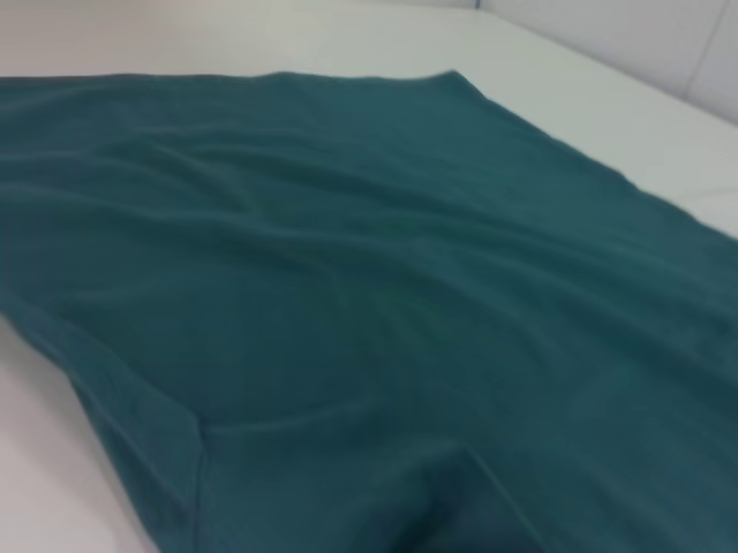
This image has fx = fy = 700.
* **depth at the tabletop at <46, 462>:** 10.0 inches
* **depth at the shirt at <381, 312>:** 14.4 inches
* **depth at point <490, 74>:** 31.7 inches
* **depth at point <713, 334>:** 16.0 inches
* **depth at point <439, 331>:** 14.2 inches
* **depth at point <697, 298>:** 17.2 inches
